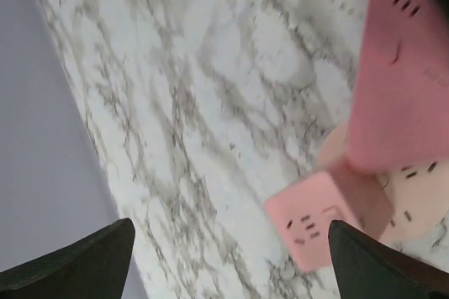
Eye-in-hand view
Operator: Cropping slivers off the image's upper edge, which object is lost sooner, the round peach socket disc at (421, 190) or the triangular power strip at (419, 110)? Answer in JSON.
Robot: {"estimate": "the triangular power strip"}
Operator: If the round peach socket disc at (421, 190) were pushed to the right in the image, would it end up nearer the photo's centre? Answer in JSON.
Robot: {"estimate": "no"}
